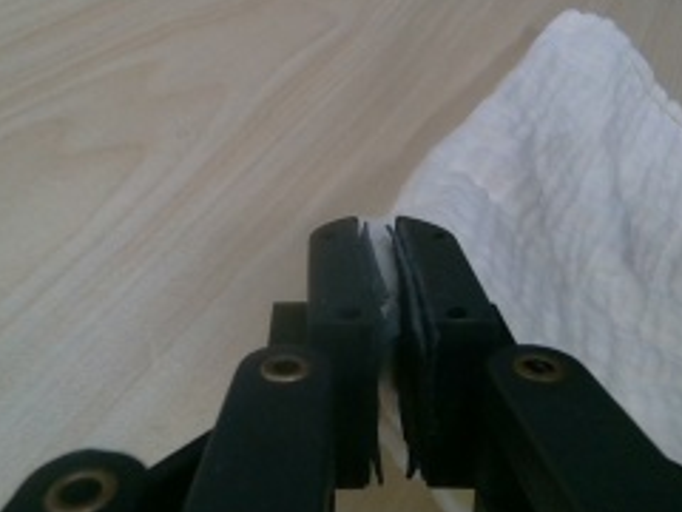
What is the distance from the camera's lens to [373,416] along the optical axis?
0.080m

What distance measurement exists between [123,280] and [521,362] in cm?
11.4

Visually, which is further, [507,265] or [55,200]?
[507,265]

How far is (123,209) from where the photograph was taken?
168mm

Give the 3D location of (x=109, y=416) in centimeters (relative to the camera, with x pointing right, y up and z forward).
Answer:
(-5.3, -3.6, 13.9)

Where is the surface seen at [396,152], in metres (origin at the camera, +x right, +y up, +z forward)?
(0.020, 0.038, 0.224)

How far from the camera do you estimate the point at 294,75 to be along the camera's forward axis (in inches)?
8.84

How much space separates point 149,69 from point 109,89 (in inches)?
0.67

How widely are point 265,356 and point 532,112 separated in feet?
0.643

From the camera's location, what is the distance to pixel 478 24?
297mm

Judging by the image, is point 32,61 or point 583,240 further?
point 583,240

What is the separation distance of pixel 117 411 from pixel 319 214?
3.34 inches

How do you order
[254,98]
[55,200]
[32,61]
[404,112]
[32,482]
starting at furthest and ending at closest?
[404,112] > [254,98] > [32,61] > [55,200] > [32,482]

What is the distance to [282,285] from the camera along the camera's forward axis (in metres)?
0.175

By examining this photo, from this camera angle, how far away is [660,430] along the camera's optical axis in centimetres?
20.2

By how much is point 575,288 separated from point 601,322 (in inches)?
0.55

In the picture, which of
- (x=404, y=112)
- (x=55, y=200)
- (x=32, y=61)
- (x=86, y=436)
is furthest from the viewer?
(x=404, y=112)

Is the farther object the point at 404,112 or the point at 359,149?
the point at 404,112

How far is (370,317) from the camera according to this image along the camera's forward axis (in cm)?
8.1

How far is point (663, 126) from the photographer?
26.6 cm

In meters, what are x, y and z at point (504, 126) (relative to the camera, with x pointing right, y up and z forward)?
(0.060, 0.048, 0.226)

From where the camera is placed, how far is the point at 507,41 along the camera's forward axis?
299mm

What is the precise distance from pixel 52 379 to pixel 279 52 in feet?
0.475
